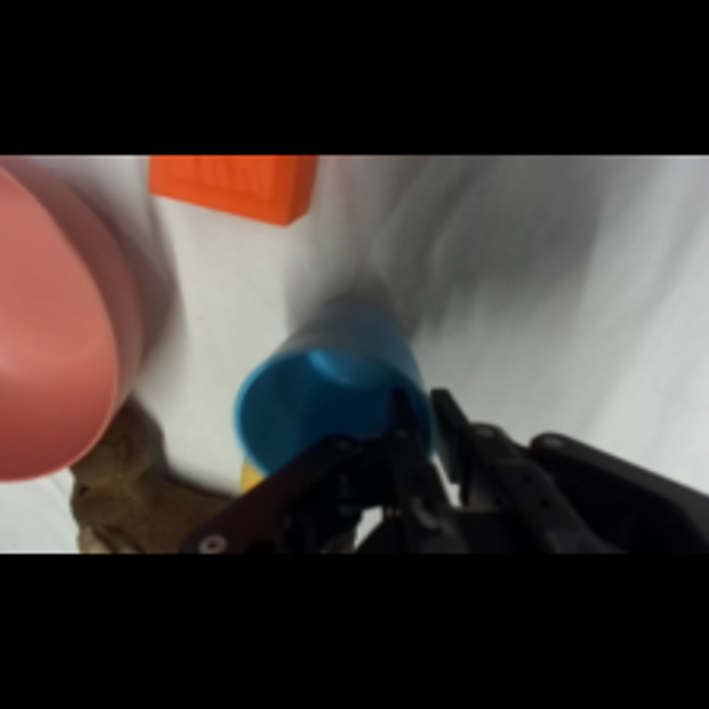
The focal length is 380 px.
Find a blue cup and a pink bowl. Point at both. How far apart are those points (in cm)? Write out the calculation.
Blue cup: pixel (337, 375), depth ≈ 21.5 cm
Pink bowl: pixel (71, 314), depth ≈ 22.5 cm
Gap across the image ≈ 16.1 cm
Depth gap = 22.5 - 21.5 = 1.0 cm
Straight-line distance = sqrt(gap across the image^2 + depth gap^2) = sqrt(16.1^2 + 1.0^2) = 16.1 cm
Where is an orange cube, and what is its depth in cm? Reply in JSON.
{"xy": [267, 188], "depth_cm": 14.2}
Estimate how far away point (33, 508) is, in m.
0.29
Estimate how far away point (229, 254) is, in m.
0.20
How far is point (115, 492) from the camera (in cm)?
22.4
